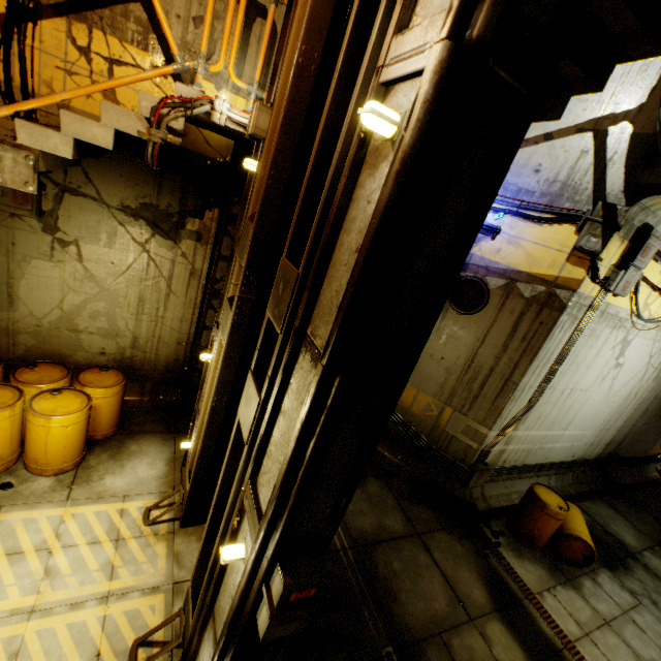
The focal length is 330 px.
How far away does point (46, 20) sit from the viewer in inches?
180

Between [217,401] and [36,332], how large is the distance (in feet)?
14.6

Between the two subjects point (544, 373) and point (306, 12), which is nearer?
point (306, 12)

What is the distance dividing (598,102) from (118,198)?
8411 mm

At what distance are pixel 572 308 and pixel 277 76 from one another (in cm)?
634

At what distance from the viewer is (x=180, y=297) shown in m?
6.89

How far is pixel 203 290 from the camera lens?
6.95m

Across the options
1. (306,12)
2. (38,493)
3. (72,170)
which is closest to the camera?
(306,12)

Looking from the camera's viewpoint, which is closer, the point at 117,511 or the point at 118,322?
the point at 117,511

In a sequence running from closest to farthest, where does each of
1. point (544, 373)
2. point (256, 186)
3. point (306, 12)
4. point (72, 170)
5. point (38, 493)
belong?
point (306, 12) < point (256, 186) < point (38, 493) < point (72, 170) < point (544, 373)

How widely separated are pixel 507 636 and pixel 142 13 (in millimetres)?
11224

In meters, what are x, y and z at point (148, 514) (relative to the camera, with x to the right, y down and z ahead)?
(-2.87, 2.90, 5.21)

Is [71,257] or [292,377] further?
[71,257]

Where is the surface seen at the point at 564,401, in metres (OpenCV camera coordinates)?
(5.59, 1.69, 7.90)

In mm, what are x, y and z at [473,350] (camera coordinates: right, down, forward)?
(3104, 437, 7172)

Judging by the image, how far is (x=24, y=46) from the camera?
15.0 feet

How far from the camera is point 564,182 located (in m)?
6.00

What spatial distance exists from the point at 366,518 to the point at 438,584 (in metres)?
1.58

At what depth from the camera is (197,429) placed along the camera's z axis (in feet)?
16.6

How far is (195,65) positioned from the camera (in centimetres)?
391

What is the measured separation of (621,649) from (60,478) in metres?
10.0

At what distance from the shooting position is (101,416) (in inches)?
235

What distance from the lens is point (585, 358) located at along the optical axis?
737 cm
